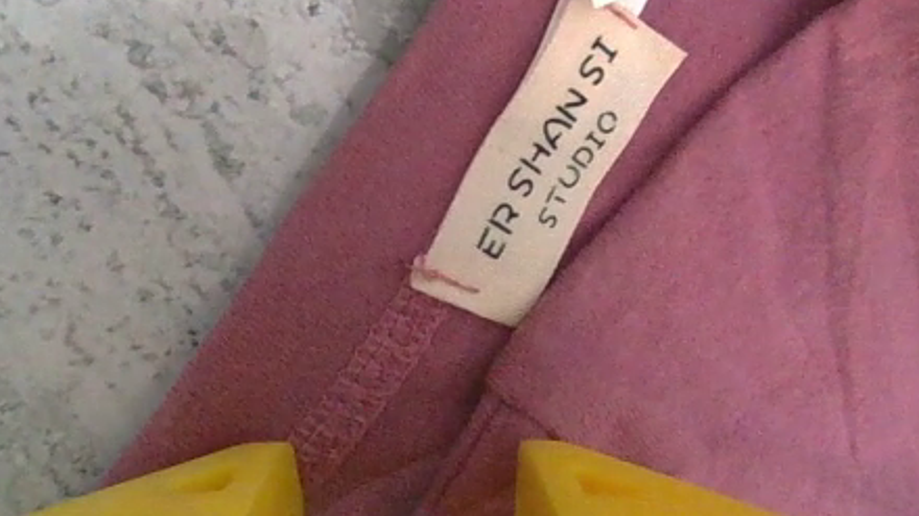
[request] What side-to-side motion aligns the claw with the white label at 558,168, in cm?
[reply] right 2 centimeters
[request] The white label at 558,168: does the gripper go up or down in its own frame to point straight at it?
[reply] up
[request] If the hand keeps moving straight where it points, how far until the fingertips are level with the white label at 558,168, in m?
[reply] roughly 0.02 meters
